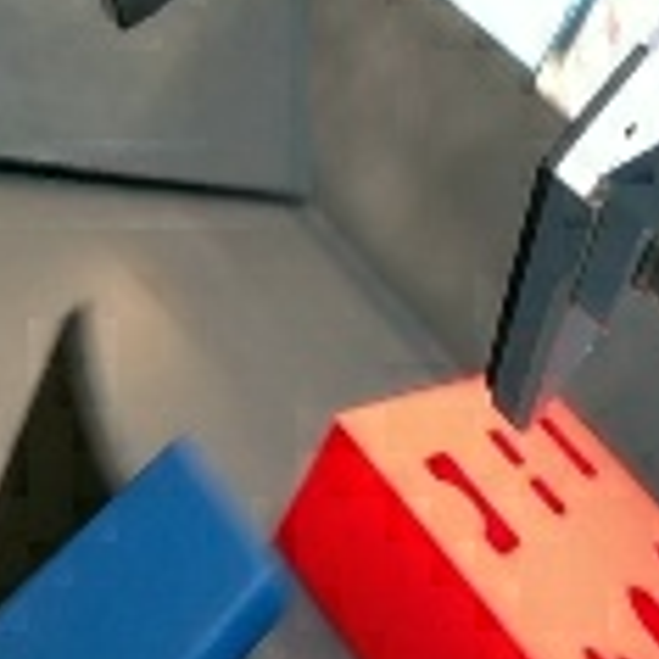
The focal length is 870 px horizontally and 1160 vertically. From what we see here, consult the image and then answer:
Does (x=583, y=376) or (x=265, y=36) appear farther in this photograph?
(x=265, y=36)

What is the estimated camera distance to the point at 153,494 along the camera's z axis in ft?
0.64

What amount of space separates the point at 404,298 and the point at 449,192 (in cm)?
6.4

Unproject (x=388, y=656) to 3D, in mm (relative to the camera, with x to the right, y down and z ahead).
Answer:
(21, 90, 323)

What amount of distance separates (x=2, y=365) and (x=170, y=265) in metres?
0.15

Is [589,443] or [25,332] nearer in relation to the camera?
[25,332]

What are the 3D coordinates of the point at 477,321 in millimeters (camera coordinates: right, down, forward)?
(101, -5, 608)

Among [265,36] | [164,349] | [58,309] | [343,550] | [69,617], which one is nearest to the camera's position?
[69,617]

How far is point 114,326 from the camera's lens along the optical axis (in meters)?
0.38

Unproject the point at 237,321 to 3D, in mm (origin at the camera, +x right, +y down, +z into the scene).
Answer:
(-49, -3, 459)

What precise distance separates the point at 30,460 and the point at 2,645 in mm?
55

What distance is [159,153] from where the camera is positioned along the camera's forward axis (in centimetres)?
50.8

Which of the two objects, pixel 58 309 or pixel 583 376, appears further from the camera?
pixel 583 376

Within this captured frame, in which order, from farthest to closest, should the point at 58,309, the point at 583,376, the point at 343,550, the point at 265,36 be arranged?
the point at 265,36 → the point at 583,376 → the point at 58,309 → the point at 343,550

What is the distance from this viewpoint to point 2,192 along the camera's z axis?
40.0 cm

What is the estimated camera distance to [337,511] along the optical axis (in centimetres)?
33.2

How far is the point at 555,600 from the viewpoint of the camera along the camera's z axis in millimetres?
336

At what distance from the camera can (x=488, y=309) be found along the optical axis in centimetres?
60.6

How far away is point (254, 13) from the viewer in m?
0.61

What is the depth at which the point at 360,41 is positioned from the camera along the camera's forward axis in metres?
0.66

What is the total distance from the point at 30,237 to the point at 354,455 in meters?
0.17

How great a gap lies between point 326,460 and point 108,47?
9.67 inches

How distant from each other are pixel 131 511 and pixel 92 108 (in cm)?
30.6
